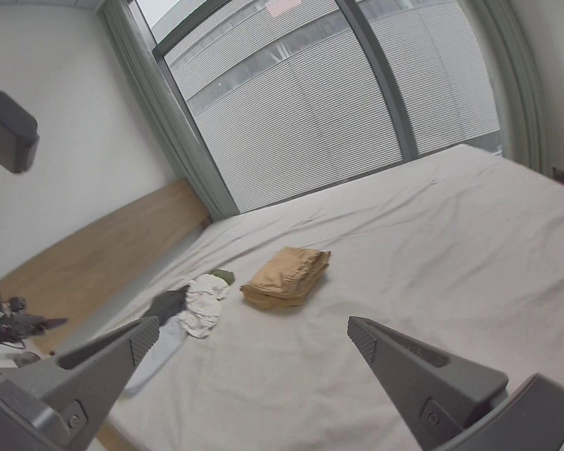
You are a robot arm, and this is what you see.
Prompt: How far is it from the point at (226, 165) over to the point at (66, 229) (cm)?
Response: Around 121.1 cm, point to point.

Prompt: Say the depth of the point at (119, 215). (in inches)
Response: The depth is 38.8 in.

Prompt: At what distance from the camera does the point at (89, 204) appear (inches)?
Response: Roughly 33.6 in from the viewpoint.

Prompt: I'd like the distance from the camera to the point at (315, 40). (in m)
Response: 1.042 m or so.

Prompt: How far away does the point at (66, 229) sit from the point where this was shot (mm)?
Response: I'd estimate 709 mm.

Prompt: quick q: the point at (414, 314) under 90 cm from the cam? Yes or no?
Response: yes

